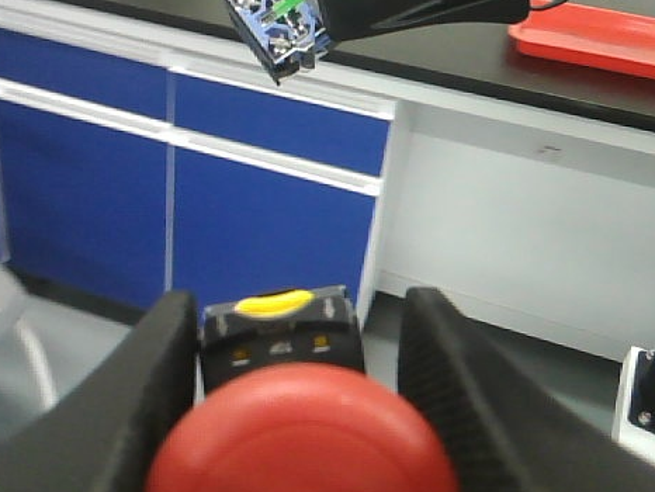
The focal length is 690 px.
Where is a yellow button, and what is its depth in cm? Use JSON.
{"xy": [280, 305], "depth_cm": 10.7}
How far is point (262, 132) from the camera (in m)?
1.16
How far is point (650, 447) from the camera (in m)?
0.52
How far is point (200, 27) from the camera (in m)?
1.11
